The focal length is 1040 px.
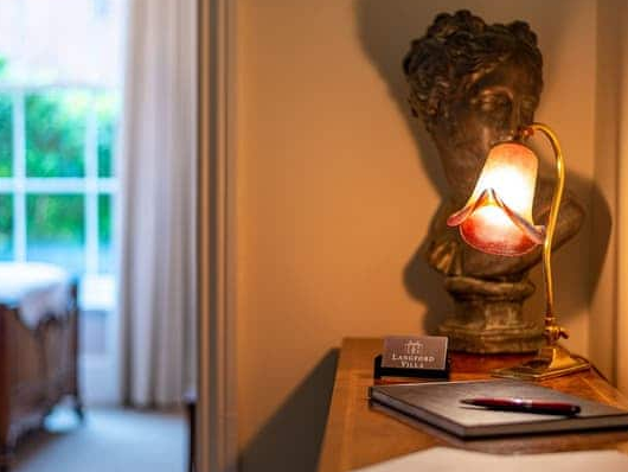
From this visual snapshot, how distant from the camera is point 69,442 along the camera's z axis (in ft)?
15.2

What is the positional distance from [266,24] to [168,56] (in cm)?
325

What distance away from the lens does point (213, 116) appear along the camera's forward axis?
2.17 m

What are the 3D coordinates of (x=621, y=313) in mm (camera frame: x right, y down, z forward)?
(563, 142, 1909)

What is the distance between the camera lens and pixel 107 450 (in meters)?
4.50

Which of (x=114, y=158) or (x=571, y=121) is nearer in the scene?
(x=571, y=121)

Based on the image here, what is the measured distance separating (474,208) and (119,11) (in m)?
4.18

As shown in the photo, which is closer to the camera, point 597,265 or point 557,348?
point 557,348

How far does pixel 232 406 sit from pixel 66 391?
2.94 meters

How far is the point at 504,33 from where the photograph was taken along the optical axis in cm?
191

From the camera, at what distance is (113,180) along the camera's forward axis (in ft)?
19.1

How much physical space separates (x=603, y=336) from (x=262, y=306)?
0.71m

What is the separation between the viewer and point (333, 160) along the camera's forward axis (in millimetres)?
2213

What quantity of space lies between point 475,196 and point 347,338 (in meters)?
0.63

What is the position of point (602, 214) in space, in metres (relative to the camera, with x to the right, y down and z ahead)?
(0.57, -0.04, 2.06)

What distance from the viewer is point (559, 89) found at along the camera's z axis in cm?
215

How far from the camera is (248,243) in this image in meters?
2.23

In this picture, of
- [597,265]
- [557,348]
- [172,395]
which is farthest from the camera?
[172,395]

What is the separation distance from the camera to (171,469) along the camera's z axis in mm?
4197

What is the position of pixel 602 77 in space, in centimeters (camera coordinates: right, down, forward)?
(58, -32, 209)

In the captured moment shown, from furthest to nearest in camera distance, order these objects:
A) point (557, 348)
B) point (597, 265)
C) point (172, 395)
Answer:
point (172, 395) > point (597, 265) > point (557, 348)

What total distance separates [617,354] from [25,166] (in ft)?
14.9

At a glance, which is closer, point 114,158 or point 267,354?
point 267,354
